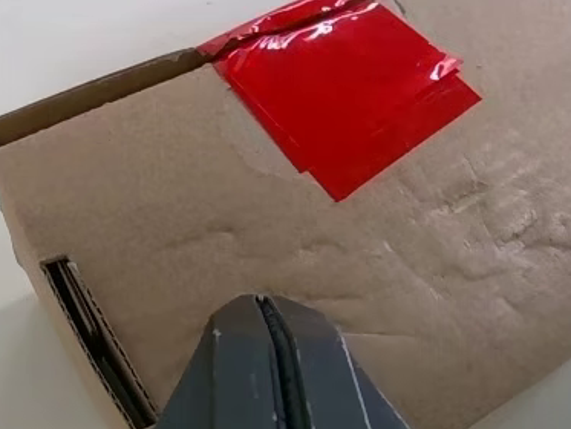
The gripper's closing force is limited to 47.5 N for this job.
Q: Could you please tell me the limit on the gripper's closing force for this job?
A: 47.5 N
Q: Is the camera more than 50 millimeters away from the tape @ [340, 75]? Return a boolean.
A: true
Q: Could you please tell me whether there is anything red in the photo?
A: Yes, there is something shiny and red near the top.
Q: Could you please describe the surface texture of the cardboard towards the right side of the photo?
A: Wrinkled and dented
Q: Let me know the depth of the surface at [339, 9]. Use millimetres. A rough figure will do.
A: 140 millimeters
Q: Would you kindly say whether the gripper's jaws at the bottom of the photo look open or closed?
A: Closed, or nearly so
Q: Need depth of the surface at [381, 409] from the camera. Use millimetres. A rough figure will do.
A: 66 millimeters
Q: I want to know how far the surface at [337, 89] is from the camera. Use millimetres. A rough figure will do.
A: 127 millimeters
